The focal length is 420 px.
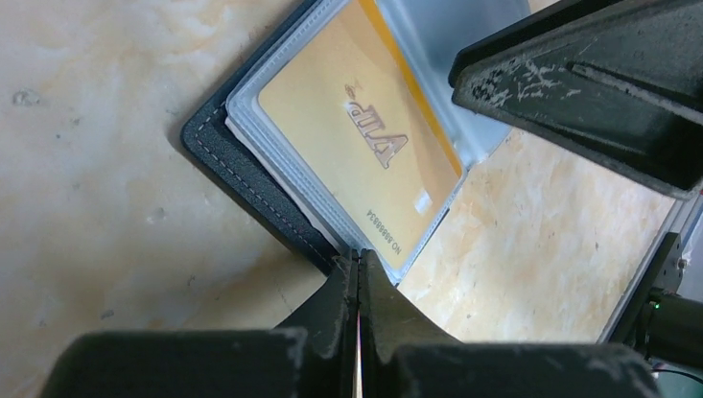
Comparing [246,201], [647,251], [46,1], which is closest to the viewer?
[46,1]

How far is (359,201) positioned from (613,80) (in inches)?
3.42

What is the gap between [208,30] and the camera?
0.115 meters

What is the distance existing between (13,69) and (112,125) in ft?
0.070

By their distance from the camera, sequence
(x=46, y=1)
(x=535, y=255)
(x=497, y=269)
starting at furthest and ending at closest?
(x=535, y=255), (x=497, y=269), (x=46, y=1)

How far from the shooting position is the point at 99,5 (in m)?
0.099

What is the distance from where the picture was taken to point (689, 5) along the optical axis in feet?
0.357

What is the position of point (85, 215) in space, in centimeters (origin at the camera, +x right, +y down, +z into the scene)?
(-6.5, 0.4, 10.2)

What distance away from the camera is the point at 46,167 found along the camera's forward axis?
0.096m

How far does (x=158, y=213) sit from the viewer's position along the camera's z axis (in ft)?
0.369

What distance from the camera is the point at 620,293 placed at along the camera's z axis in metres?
0.357

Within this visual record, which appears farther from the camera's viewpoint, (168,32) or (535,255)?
(535,255)

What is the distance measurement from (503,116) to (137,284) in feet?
0.401

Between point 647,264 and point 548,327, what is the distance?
0.647ft

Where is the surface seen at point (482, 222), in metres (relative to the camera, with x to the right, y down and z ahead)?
(0.067, 0.012, 0.209)

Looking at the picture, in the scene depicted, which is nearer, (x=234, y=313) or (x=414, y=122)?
(x=234, y=313)

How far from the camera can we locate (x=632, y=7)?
0.368 feet

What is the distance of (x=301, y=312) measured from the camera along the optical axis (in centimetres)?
9.0

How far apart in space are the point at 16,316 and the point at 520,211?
0.721 feet

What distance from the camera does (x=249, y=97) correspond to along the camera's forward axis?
0.114 metres

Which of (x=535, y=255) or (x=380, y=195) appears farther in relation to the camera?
(x=535, y=255)

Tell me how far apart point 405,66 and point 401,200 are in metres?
0.048

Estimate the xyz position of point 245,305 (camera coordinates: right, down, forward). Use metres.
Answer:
(-0.034, 0.034, 0.132)
